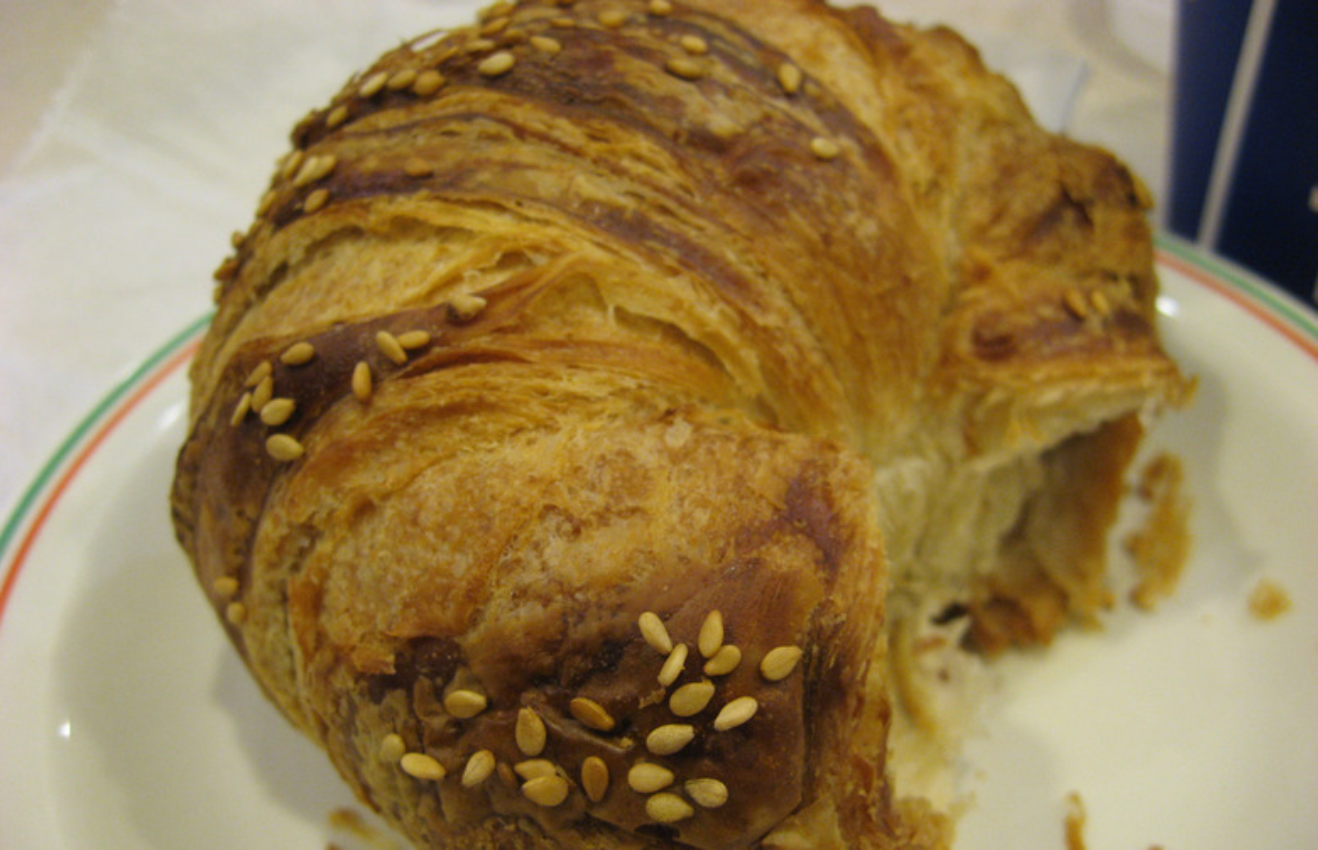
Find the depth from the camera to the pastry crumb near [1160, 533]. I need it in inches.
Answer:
5.6 in
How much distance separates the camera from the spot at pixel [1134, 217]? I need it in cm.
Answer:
12.7 cm
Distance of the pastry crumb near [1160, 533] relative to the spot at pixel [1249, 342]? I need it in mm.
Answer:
21 mm
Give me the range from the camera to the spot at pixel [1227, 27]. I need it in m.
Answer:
0.147 m
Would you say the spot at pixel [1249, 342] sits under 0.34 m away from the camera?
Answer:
yes
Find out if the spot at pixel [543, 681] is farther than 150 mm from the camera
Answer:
no
